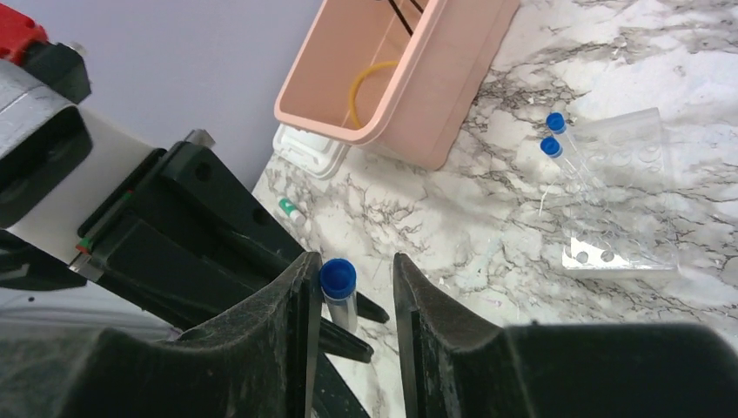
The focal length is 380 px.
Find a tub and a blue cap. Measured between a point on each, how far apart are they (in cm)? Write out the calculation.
Tub: at (435, 96), depth ≈ 39.8 cm
Blue cap: at (338, 279), depth ≈ 13.1 cm
Offset in the image plane ≈ 16.5 cm
Depth offset = 39.8 − 13.1 = 26.7 cm
Straight-line distance = √(offset in the image plane² + depth offset²) = √(16.5² + 26.7²) = 31.4 cm
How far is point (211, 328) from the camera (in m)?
0.076
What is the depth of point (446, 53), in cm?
38.5
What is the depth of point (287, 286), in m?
0.103
